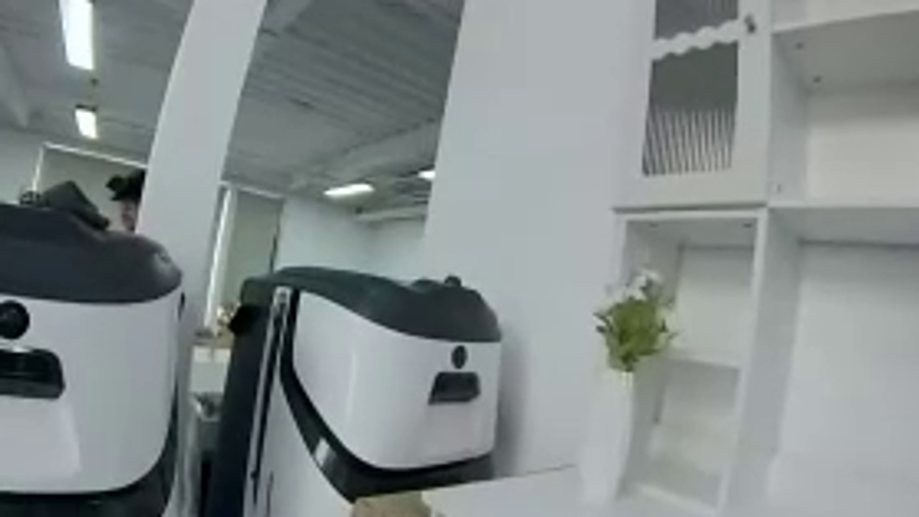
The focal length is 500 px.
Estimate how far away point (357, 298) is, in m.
1.024
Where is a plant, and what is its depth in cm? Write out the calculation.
Pixel: (637, 327)
Endpoints: (607, 347), (671, 295)
Size in the image = sqrt((671 - 607)**2 + (347 - 295)**2) = 82 px
True size ~ 12.8 cm
Distance = focal length * true size / size in the image = 500 * 12.8 / 82 = 78.0 cm
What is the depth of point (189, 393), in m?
1.359
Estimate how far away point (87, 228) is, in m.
0.625
